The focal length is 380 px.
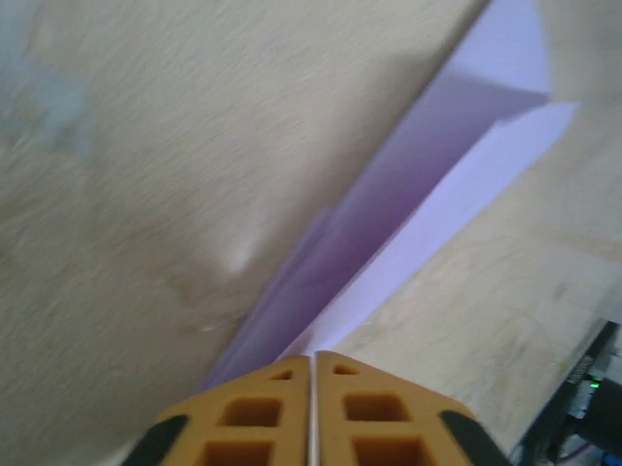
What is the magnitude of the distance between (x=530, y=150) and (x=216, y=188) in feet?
0.504

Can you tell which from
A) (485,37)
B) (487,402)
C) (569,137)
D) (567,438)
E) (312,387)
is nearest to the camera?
(312,387)

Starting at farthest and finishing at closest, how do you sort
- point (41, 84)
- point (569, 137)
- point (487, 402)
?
point (487, 402) → point (569, 137) → point (41, 84)

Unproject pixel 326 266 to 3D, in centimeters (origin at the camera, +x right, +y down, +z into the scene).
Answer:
(0.5, 1.0, 10.7)

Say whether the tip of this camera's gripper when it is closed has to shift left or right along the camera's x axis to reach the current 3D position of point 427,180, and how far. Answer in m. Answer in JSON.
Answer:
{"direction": "right", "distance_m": 0.039}

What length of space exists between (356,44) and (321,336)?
0.080 metres

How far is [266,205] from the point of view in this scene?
0.090 m

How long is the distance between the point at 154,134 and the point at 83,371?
4.8cm

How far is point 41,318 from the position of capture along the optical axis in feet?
0.217

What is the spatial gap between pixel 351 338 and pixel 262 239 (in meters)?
0.053

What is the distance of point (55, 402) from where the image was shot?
71mm

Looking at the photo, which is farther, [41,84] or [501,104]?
[501,104]

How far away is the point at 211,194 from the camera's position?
0.080m

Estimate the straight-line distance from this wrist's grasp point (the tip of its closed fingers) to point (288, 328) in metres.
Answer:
0.014

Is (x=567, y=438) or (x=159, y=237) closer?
(x=159, y=237)

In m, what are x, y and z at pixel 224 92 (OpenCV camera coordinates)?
(-0.017, -0.028, 0.076)

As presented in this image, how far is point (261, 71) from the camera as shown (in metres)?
0.080

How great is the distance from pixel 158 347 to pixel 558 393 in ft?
1.286

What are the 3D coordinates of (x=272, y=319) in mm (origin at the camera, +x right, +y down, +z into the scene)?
(-9, 23, 100)

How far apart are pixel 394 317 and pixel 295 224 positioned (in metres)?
0.063

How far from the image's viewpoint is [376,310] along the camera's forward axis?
0.129 metres

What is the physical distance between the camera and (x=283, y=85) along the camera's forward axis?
0.276ft

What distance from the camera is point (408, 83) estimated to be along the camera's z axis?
0.109 metres

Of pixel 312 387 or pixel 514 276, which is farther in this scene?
pixel 514 276

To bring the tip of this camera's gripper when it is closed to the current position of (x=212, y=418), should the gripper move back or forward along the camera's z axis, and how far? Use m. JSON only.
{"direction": "back", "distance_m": 0.031}

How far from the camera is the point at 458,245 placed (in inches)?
6.03

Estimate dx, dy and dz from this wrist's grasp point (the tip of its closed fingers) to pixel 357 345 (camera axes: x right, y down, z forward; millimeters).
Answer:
(16, 4, 34)
